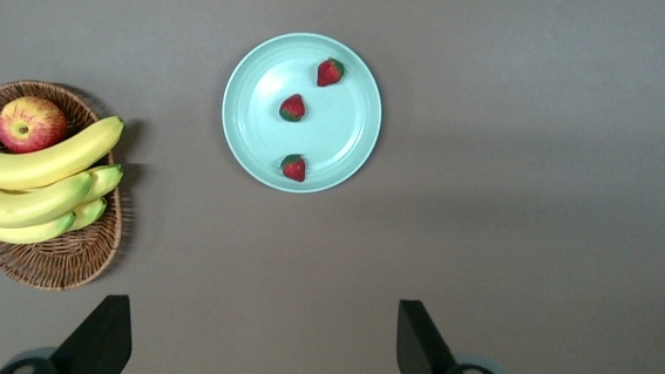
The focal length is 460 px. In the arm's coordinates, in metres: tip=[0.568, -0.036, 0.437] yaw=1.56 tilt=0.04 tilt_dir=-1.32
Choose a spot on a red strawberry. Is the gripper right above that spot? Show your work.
Red strawberry: pixel (293, 165)
Spot straight below the gripper: (299, 171)
Offset right in the picture ≈ -0.007 m
Offset up in the picture ≈ 0.007 m
Picture right, in the arm's axes = (cos(yaw), sin(yaw)) = (cos(1.56), sin(1.56)) = (0.011, 1.000)
Picture up, in the arm's axes = (-sin(yaw), cos(yaw)) = (-1.000, 0.011)
Move = offset right × picture right + offset up × picture up = -0.007 × (0.011, 1.000) + 0.007 × (-1.000, 0.011) = (-0.007, -0.007) m
Goal = tip + move = (0.568, -0.036) + (-0.007, -0.007) = (0.561, -0.043) m
Distance to move = √((-0.007)² + (-0.007)²) = 0.010 m
Lined up (within 0.02 m)? 0.010 < 0.02, so yes
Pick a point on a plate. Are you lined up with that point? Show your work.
Plate: pixel (334, 136)
Spot straight below the gripper: (299, 171)
Offset right in the picture ≈ 0.047 m
Offset up in the picture ≈ 0.042 m
Picture right, in the arm's axes = (cos(yaw), sin(yaw)) = (cos(1.56), sin(1.56)) = (0.011, 1.000)
Picture up, in the arm's axes = (-sin(yaw), cos(yaw)) = (-1.000, 0.011)
Move = offset right × picture right + offset up × picture up = 0.047 × (0.011, 1.000) + 0.042 × (-1.000, 0.011) = (-0.041, 0.047) m
Goal = tip + move = (0.568, -0.036) + (-0.041, 0.047) = (0.527, 0.011) m
Distance to move = √((-0.041)² + 0.047²) = 0.062 m
Lined up (within 0.02 m)? 0.062 ≥ 0.02, so no
